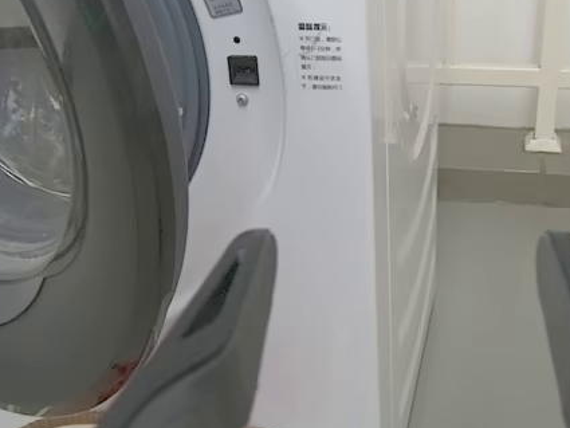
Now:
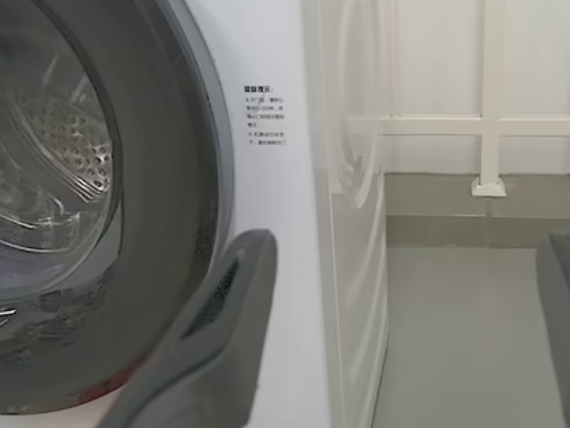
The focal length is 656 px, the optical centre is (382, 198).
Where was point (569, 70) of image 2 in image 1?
out of view
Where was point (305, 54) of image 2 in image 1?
out of view
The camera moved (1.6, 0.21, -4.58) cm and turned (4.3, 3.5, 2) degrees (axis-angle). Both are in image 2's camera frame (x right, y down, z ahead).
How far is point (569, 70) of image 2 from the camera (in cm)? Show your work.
Same point in image 1: out of view, so can't triangulate
Estimated depth ≈ 150.1 cm
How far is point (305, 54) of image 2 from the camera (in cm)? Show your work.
Same point in image 1: out of view, so can't triangulate
Estimated depth ≈ 48.8 cm
